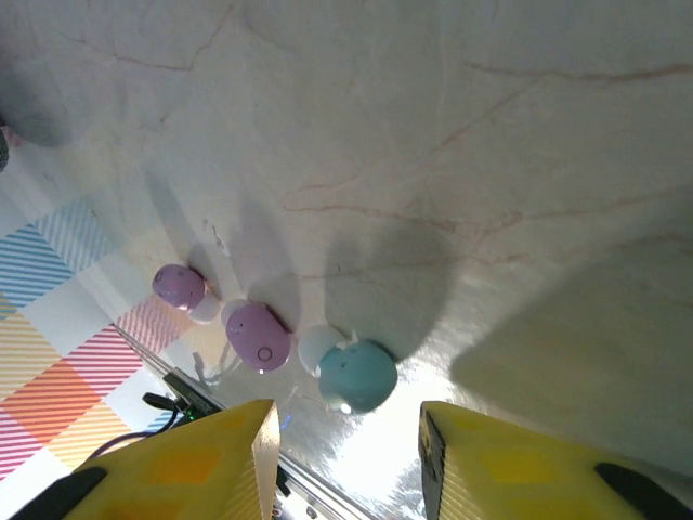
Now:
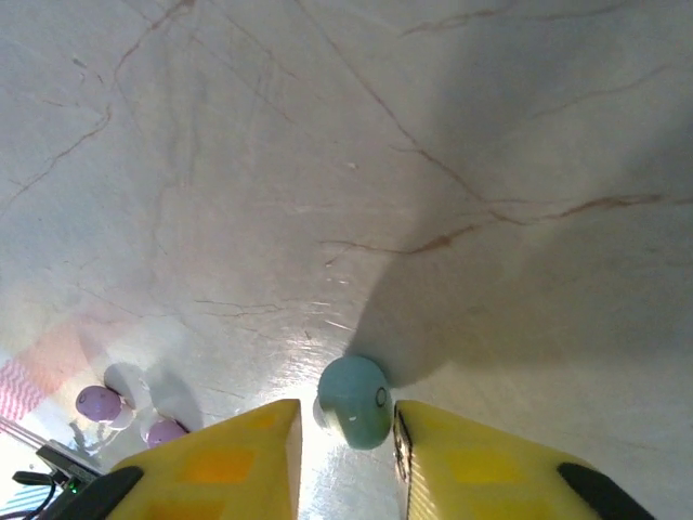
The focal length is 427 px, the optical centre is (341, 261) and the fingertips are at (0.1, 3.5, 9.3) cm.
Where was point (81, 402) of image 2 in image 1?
[157, 281]
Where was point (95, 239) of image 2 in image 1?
out of view
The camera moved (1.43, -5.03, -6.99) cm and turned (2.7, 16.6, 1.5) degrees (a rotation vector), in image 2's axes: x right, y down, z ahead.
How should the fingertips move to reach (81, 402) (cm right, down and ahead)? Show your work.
In image 1: (157, 281)
Lens distortion: small
Without the rotation = (157, 281) rotated by (-2.7, -16.6, -1.5) degrees = (-16, 315)
Parallax in x = -16 − 81 = -97 px
Pixels from centre = -16 − 341 = -357 px
Depth = (focal length × move right − pixels from centre × move ahead) / parallax = (427 × 1.43 − (-357) × (-6.99)) / (-97) = (610.61 − 2495.43) / (-97) = -1884.82 / (-97) = 19.4 cm
Right of the camera = (x − centre x) × depth / focal length = (81 − 341) × 19.4 / 427 = -11.8 cm
Down from the camera = (y − centre y) × depth / focal length = (402 − 261) × 19.4 / 427 = 6.4 cm
From the fingertips = (right, down, depth) − fingertips = (-11.8, 6.4, 19.4) − (0.1, 3.5, 9.3) = (-11.9, 2.9, 10.1) cm
If I closed now, would that point be between the fingertips? no
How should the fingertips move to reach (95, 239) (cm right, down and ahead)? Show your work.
In image 1: out of view, so can't triangulate
Depth by eye ≈ 12.4 cm
Right of the camera = (x − centre x) × depth / focal length = (95 − 341) × 12.4 / 427 = -7.1 cm
Down from the camera = (y − centre y) × depth / focal length = (239 − 261) × 12.4 / 427 = -0.6 cm
From the fingertips = (right, down, depth) − fingertips = (-7.1, -0.6, 12.4) − (0.1, 3.5, 9.3) = (-7.2, -4.1, 3.1) cm
If I closed now, would that point be between the fingertips? no
